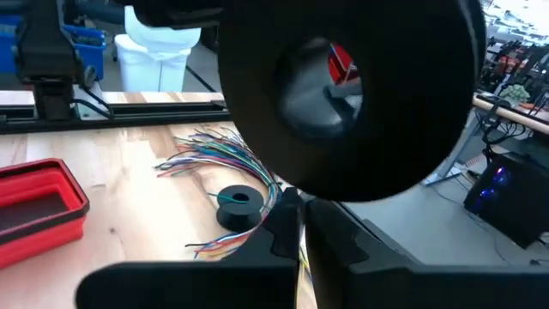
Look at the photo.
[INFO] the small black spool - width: 56 millimetres.
